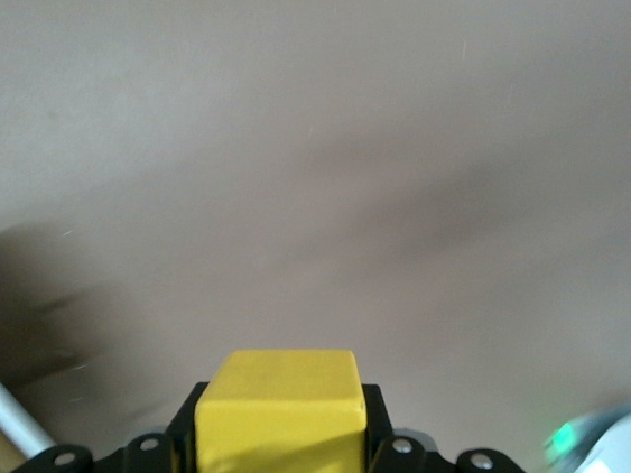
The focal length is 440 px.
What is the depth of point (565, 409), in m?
0.60
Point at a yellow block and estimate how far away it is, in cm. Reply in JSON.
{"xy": [279, 411], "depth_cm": 12.2}
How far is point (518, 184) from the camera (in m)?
0.48
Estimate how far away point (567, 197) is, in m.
0.49
